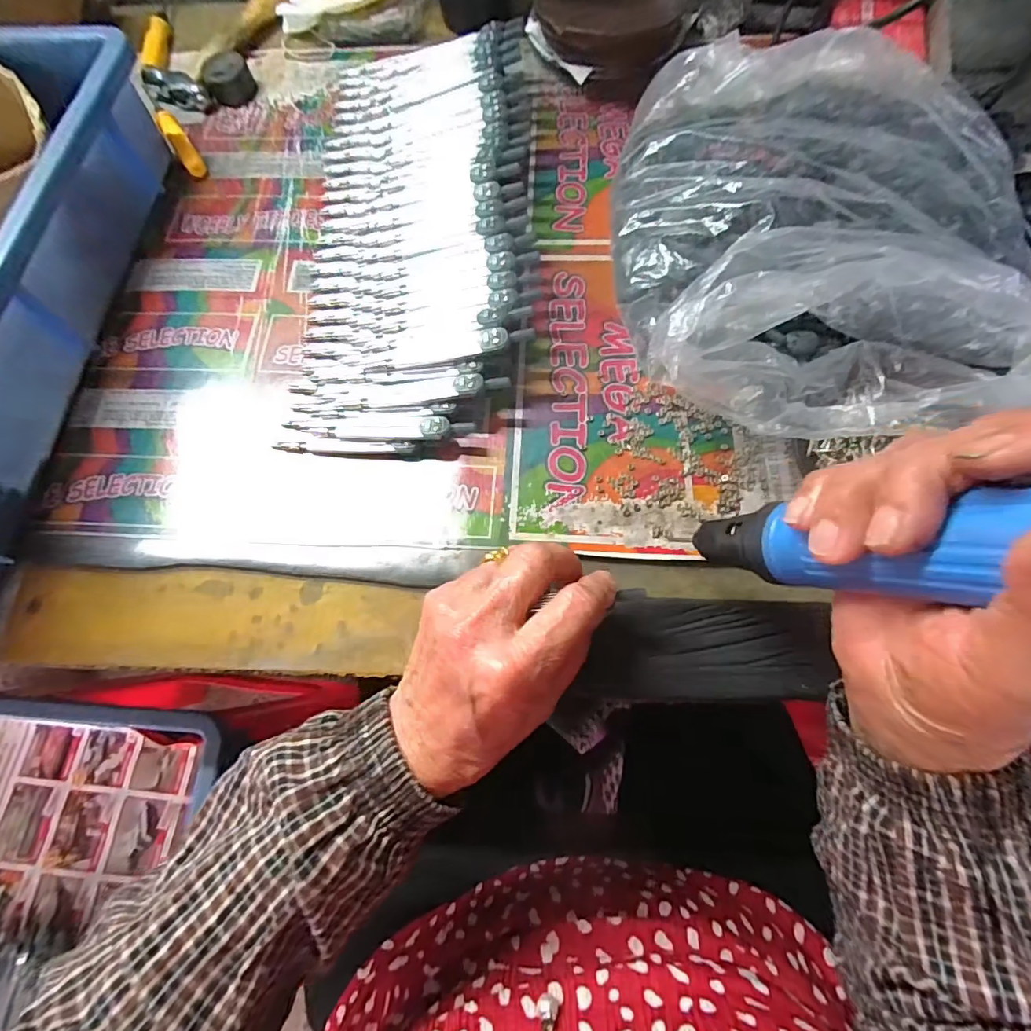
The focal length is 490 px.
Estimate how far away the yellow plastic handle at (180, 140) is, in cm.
40.3
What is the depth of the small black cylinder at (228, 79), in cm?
42.0
